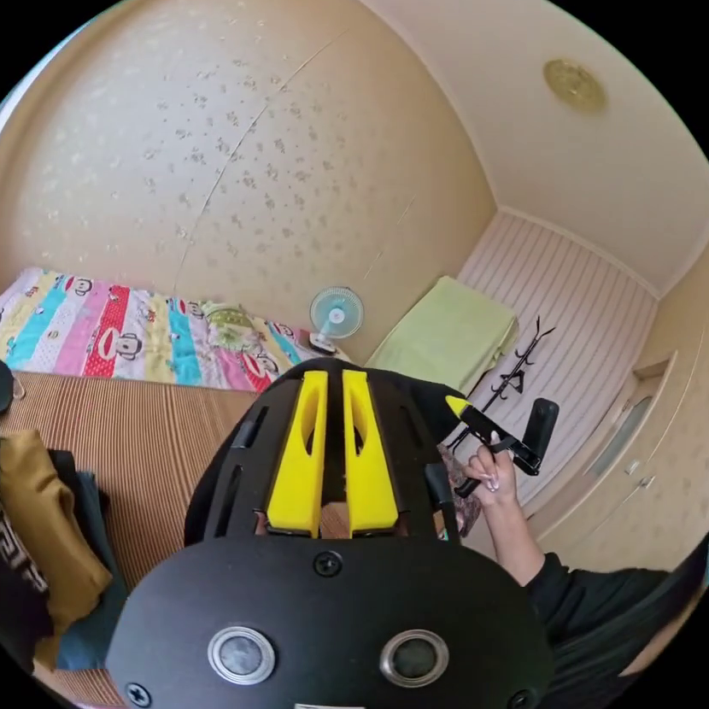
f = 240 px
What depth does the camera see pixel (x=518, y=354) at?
99.1 inches
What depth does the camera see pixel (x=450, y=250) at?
110.2 inches
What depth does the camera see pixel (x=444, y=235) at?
101.4 inches
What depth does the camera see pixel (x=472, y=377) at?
98.7 inches
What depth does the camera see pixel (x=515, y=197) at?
98.4 inches
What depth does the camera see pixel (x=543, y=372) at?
93.0 inches
